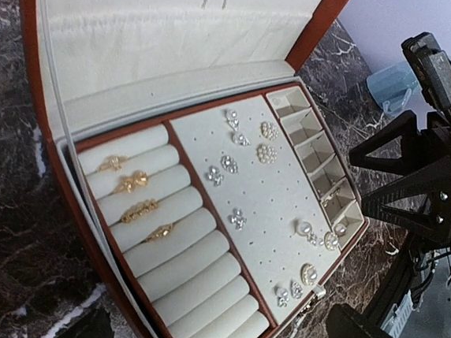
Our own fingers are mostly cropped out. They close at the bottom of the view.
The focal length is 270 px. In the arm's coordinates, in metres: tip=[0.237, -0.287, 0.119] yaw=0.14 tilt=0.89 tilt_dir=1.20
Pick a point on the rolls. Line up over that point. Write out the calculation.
Rolls: pixel (198, 287)
Going straight down, the gripper lands at: (175, 310)
Offset right in the picture: about 0.013 m
Offset up in the picture: about 0.012 m
Picture right, in the arm's axes = (cos(yaw), sin(yaw)) = (cos(0.14), sin(0.14)) = (0.990, 0.140)
Picture up, in the arm's axes = (-sin(yaw), cos(yaw)) = (-0.140, 0.990)
Move = offset right * picture right + offset up * picture up = 0.013 * (0.990, 0.140) + 0.012 * (-0.140, 0.990) = (0.011, 0.014) m
Goal = tip + move = (0.237, -0.287) + (0.011, 0.014) = (0.248, -0.273) m
Distance to move = sqrt(0.011^2 + 0.014^2) = 0.018 m
Lined up before moving (within 0.02 m)? 0.018 < 0.02, so yes
